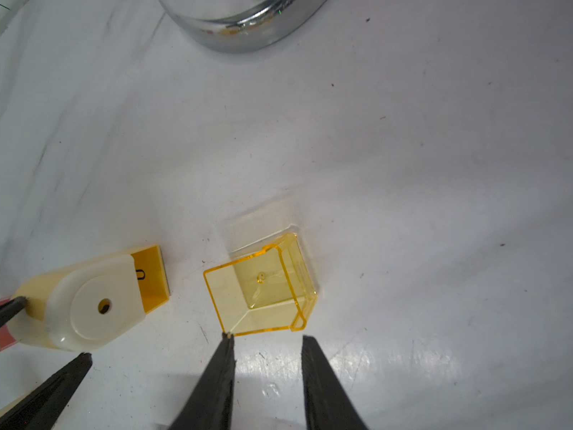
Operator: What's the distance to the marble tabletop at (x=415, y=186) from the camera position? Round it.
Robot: 14 cm
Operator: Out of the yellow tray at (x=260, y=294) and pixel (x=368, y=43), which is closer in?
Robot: pixel (x=368, y=43)
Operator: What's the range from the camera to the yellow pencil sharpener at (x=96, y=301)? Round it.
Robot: 14 cm
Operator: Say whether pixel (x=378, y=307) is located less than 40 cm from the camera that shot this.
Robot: yes
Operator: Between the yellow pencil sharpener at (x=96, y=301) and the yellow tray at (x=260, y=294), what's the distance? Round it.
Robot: 10 cm
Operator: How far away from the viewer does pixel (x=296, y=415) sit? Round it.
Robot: 18 cm
